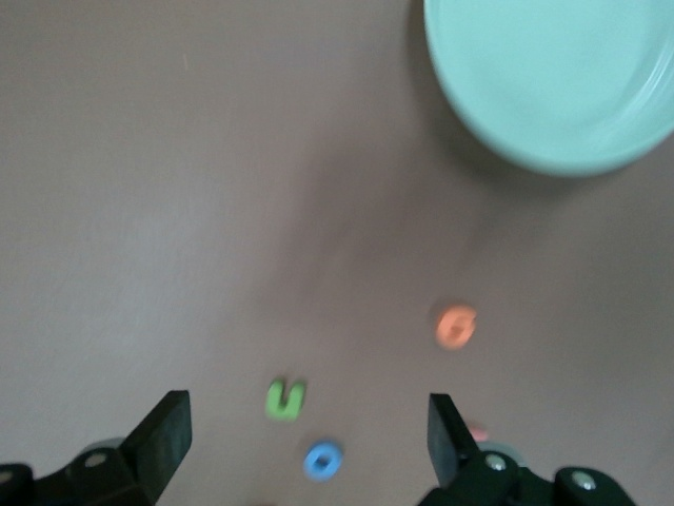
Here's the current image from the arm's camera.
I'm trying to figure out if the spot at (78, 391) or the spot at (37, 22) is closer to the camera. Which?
spot at (37, 22)
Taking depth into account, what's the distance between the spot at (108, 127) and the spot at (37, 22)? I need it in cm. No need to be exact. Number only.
7
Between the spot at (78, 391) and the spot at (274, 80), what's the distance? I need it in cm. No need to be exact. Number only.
24
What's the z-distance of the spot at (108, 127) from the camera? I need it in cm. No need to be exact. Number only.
25
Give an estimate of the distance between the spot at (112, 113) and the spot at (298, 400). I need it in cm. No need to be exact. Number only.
22
